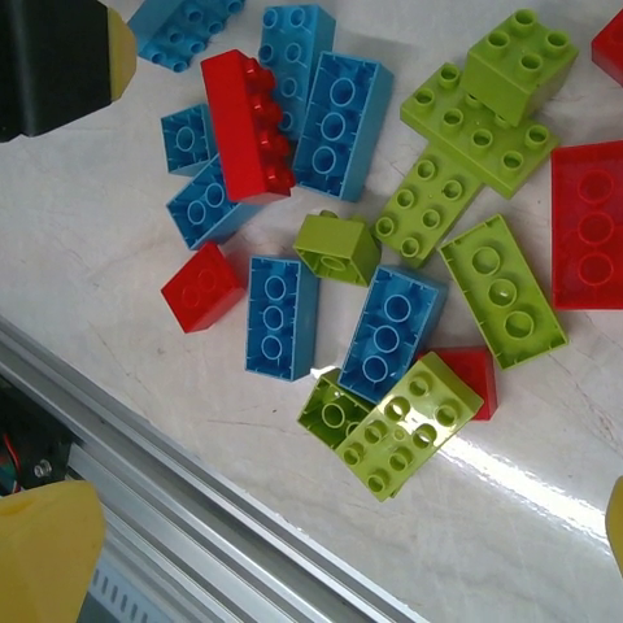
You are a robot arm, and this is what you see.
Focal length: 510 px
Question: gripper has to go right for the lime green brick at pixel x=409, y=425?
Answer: Yes.

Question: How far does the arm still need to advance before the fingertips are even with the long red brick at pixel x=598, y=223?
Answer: About 0.125 meters.

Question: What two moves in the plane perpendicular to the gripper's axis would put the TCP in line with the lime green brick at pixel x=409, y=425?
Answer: 0.026 meters right and 0.066 meters down.

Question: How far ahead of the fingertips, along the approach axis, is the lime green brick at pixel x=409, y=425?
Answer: About 0.106 meters.

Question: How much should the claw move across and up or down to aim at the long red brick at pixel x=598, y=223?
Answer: 0.097 meters right and 0.017 meters up.

